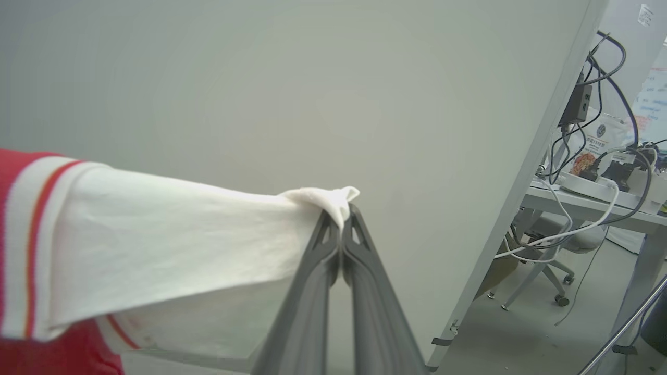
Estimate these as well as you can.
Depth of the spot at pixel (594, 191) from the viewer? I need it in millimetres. 576 millimetres.
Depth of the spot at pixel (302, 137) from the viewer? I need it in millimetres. 448 millimetres.
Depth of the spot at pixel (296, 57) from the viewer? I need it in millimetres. 405 millimetres.
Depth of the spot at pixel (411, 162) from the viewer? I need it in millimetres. 444 millimetres.
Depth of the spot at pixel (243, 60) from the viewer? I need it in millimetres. 414 millimetres.
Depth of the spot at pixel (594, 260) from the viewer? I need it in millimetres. 2113 millimetres.
